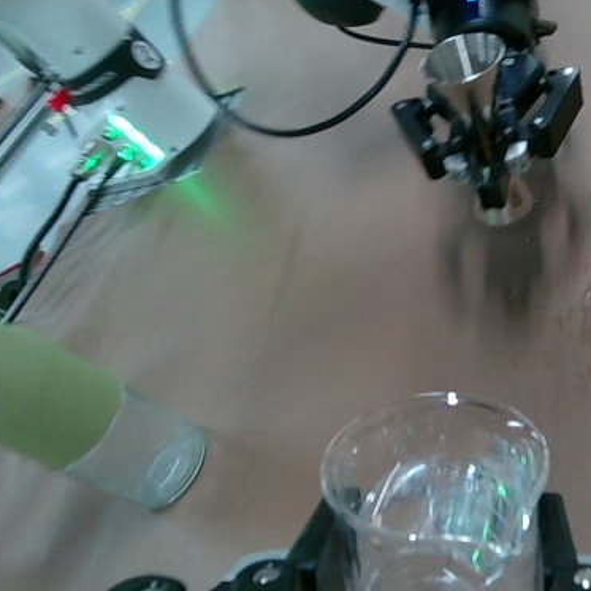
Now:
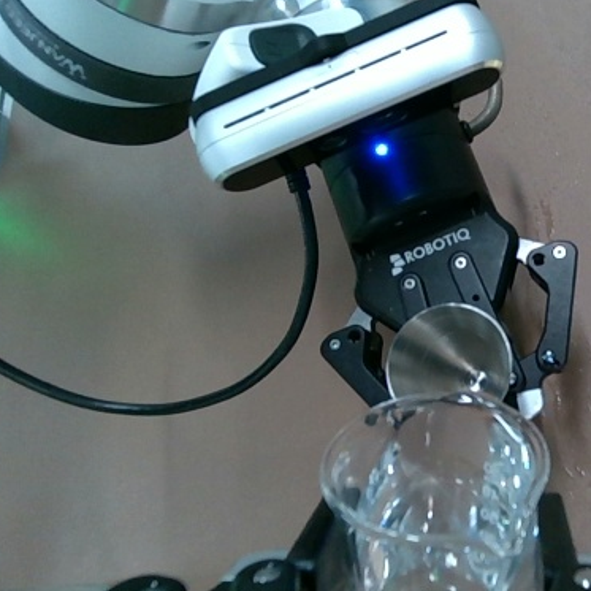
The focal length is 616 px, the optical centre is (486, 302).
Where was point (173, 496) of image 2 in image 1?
[263, 369]
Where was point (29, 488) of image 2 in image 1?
[161, 356]
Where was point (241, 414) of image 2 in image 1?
[333, 315]
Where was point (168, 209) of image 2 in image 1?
[321, 176]
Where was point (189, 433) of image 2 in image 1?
[289, 326]
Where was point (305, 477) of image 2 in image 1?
[367, 363]
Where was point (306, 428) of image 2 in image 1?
[379, 328]
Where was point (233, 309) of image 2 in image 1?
[349, 244]
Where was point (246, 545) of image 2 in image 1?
[307, 408]
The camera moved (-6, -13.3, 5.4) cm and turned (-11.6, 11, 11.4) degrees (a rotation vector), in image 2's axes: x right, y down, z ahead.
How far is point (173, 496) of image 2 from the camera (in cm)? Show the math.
Match in image 1: (263, 369)
Lens distortion: small
Corrected for the turn = (263, 369) rotated by (11.6, -11, -11.4) degrees = (128, 304)
Disparity in y = 304 - 496 = -192 px
Pixels from centre = 304 - 302 = 2 px
Depth = (focal length · move down - pixels from centre · move ahead) / disparity = (616 · (-13.3) - 2 · 5.4) / (-192) = (-8192.8 - 10.8) / (-192) = -8203.6 / (-192) = 42.7 cm
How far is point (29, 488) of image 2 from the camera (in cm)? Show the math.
Match in image 1: (161, 356)
Lens distortion: too large to triangulate
Depth by eye ≈ 47.4 cm
